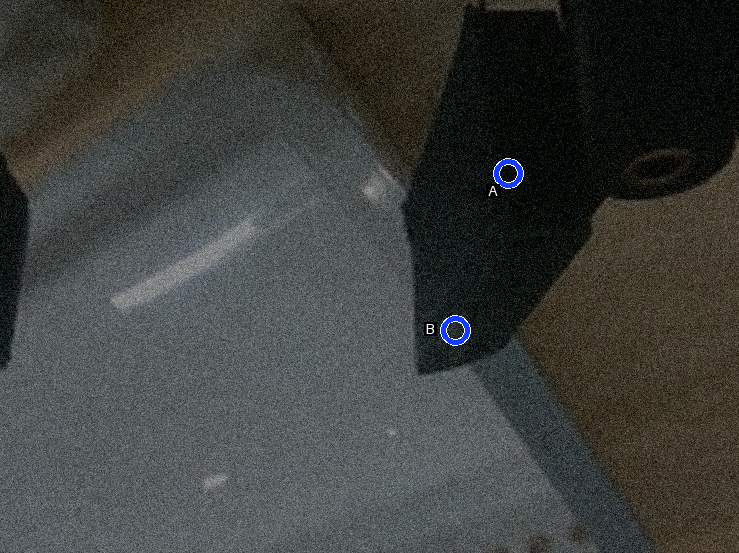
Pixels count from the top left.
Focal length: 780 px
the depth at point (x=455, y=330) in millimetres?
91 mm
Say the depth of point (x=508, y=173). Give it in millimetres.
74 mm
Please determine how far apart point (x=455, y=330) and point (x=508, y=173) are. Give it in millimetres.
23 mm
